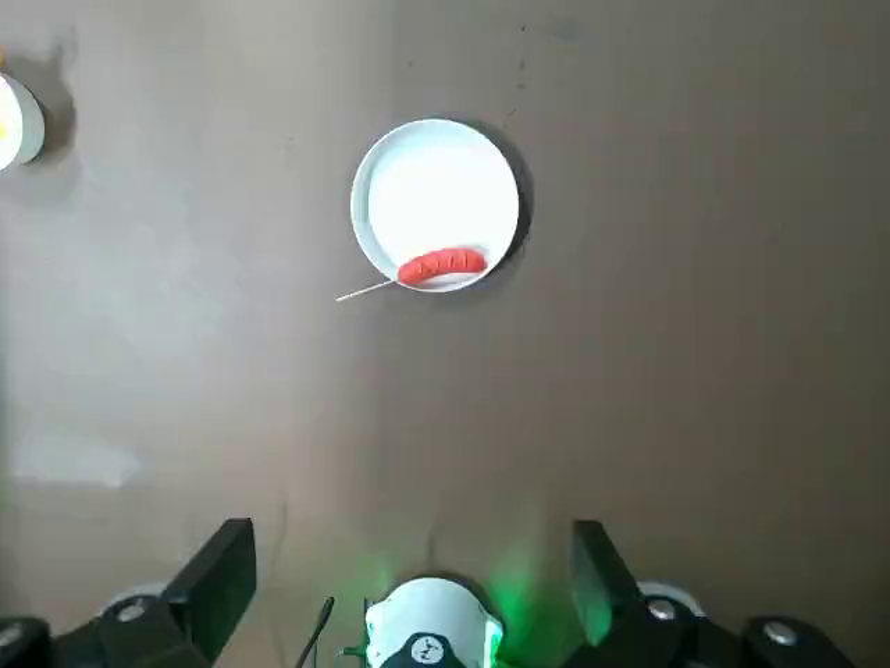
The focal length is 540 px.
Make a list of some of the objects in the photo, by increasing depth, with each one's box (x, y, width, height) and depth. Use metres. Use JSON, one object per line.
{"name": "white plate", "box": [350, 120, 169, 172], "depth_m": 0.599}
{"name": "red sausage on stick", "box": [398, 248, 89, 39], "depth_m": 0.600}

